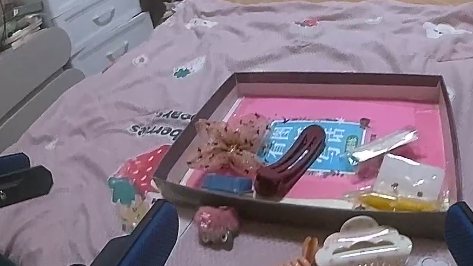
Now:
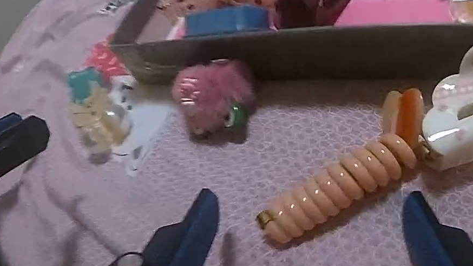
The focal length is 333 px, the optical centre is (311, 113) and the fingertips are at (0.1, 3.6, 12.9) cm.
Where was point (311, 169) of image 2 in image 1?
out of view
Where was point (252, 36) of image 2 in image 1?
[241, 199]
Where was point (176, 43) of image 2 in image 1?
[198, 191]
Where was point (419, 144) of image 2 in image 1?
[313, 263]
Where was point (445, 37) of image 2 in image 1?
[336, 214]
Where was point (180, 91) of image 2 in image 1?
[200, 218]
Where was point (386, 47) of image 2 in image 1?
[307, 215]
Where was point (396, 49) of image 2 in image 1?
[312, 216]
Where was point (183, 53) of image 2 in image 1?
[200, 195]
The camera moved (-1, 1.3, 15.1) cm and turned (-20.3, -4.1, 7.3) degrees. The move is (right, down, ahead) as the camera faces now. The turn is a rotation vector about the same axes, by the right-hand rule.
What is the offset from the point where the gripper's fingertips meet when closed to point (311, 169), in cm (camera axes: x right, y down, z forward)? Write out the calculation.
In image 1: out of view, so can't triangulate
Depth by eye ≈ 14.0 cm
Right of the camera = (x − centre x) × depth ÷ focal length = (311 − 311) × 14.0 ÷ 333 = 0.0 cm
Down from the camera = (y − centre y) × depth ÷ focal length = (169 − 113) × 14.0 ÷ 333 = 2.4 cm
Offset = (right, down, depth) − fingertips = (0.0, 2.4, 14.0) − (0.1, 3.6, 12.9) = (-0.1, -1.2, 1.1) cm
Between the fingers? maybe
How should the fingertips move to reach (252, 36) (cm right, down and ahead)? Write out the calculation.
In image 1: (241, 199)
Lens distortion: too large to triangulate
Depth by eye ≈ 14.6 cm
Right of the camera ≈ -2.7 cm
Down from the camera ≈ -3.5 cm
Offset = (right, down, depth) − fingertips = (-2.7, -3.5, 14.6) − (0.1, 3.6, 12.9) = (-2.8, -7.1, 1.7) cm
Between the fingers? no
